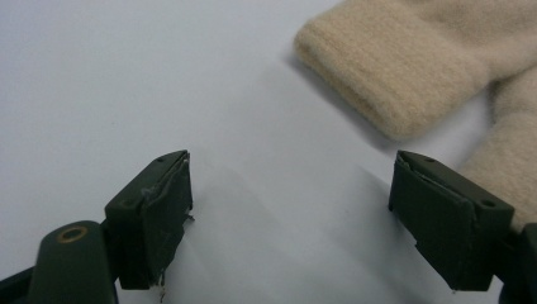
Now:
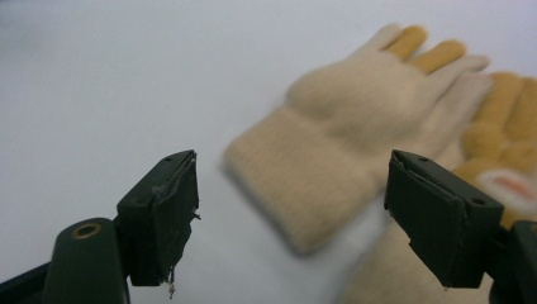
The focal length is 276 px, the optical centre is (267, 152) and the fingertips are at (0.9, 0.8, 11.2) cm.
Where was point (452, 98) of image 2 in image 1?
out of view
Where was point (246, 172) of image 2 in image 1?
[328, 49]
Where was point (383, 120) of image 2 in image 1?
[494, 3]
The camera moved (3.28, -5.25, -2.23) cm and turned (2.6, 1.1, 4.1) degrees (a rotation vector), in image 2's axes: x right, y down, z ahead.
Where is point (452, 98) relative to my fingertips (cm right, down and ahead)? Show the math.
Same point in image 1: out of view, so can't triangulate
Estimated depth ≈ 17.0 cm
Right of the camera ≈ 11.6 cm
Down from the camera ≈ -3.4 cm
Offset = (right, down, depth) - fingertips = (11.6, -3.4, 17.0) - (0.9, 0.8, 11.2) = (10.7, -4.2, 5.8) cm
Between the fingers? no
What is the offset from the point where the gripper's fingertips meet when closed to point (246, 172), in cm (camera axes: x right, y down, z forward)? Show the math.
Same point in image 1: (328, 49)
Lens distortion: small
Corrected for the turn = (328, 49) rotated by (-2.6, -1.1, -4.1) degrees = (315, 60)
Parallax in y = 60 - 172 = -112 px
Pixels from centre = 60 - 152 = -92 px
Depth = (focal length · move down - pixels from centre · move ahead) / parallax = (276 · (-5.25) - (-92) · (-2.23)) / (-112) = (-1449 - 205.16) / (-112) = -1654.16 / (-112) = 14.8 cm
Right of the camera = (x - centre x) · depth / focal length = (246 - 267) · 14.8 / 276 = -1.1 cm
Down from the camera = (y - centre y) · depth / focal length = (172 - 152) · 14.8 / 276 = 1.1 cm
Offset = (right, down, depth) - fingertips = (-1.1, 1.1, 14.8) - (0.9, 0.8, 11.2) = (-2.0, 0.3, 3.6) cm
Between the fingers? no
